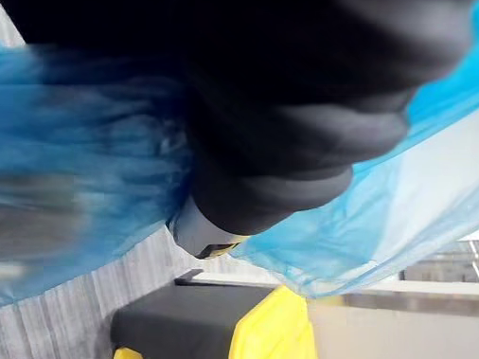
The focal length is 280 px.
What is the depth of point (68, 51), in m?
0.079
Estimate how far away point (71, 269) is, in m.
0.103
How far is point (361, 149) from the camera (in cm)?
6.0
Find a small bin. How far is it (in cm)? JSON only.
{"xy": [204, 350], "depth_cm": 53.3}
